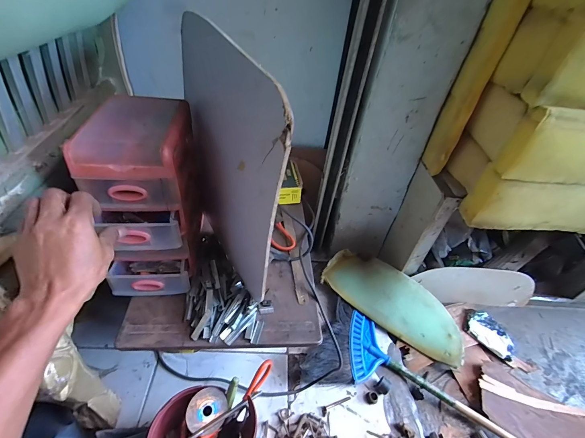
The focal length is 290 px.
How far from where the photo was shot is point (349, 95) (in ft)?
2.037

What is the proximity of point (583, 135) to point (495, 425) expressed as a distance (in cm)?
60.7

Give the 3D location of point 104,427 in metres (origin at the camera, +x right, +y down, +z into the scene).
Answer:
(-0.346, 0.385, 0.531)

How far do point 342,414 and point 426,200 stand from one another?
0.515 m

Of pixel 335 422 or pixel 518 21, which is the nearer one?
pixel 518 21

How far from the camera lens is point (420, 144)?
26.99 inches

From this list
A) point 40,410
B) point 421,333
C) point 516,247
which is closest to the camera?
point 40,410

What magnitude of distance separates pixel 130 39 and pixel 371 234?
79.0 cm

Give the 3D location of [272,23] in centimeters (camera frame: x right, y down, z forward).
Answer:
(-4.5, -43.3, 63.6)

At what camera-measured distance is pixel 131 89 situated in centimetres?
67.9

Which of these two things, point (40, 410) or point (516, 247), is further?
point (516, 247)

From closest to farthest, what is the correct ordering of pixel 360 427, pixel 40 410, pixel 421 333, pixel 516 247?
pixel 40 410 < pixel 360 427 < pixel 421 333 < pixel 516 247

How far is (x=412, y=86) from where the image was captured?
1.976 ft

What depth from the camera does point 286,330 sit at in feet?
1.636

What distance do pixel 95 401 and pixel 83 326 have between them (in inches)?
10.15

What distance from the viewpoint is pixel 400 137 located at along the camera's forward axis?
0.673 m

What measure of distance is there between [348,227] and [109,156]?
0.640 metres

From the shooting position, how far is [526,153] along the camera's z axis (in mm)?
487

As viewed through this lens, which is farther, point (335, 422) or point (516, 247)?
point (516, 247)

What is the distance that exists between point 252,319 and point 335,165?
43.0cm

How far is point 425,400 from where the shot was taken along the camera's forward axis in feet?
2.240

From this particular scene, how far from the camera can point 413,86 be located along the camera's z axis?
0.603 m

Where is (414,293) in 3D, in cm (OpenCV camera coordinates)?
(33.4, 20.3, 78.9)
